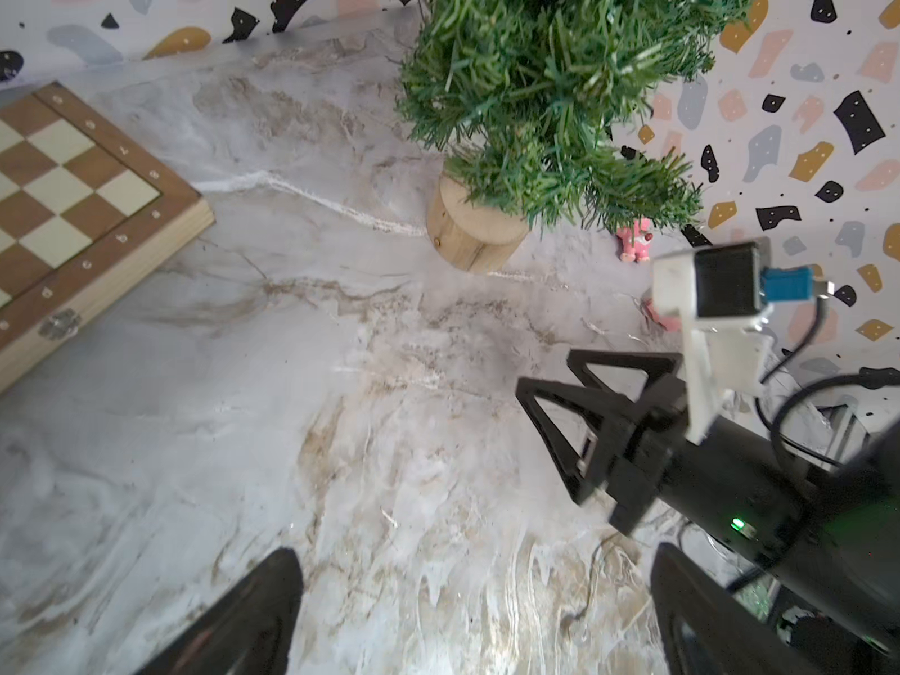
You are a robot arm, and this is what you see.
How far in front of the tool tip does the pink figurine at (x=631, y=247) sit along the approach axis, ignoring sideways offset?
387 mm
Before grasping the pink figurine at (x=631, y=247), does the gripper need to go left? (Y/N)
N
